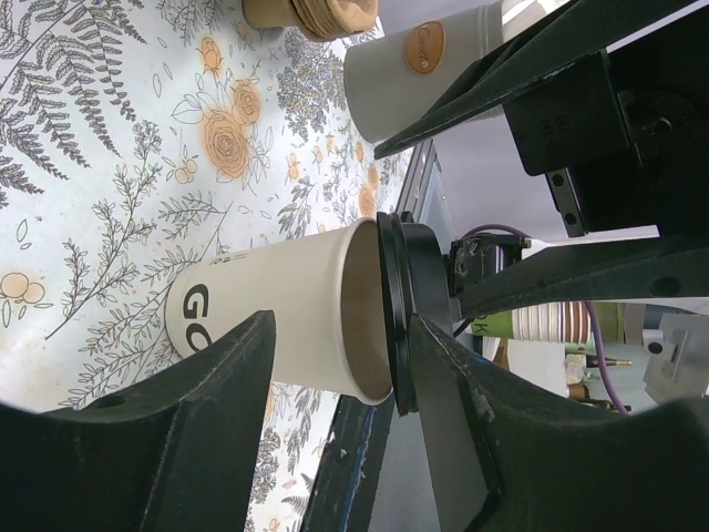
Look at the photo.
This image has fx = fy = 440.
Quick sanity check: the takeout coffee at (294,294) more than 8cm out from the camera?
1) No
2) Yes
2
How far away from the viewer does the point at (270,90) sit?
1) 64cm
2) 33cm
2
What's the extra depth of the point at (384,61) beyond the point at (289,483)?
1) 45cm
2) 22cm
3) 10cm
4) 94cm
3
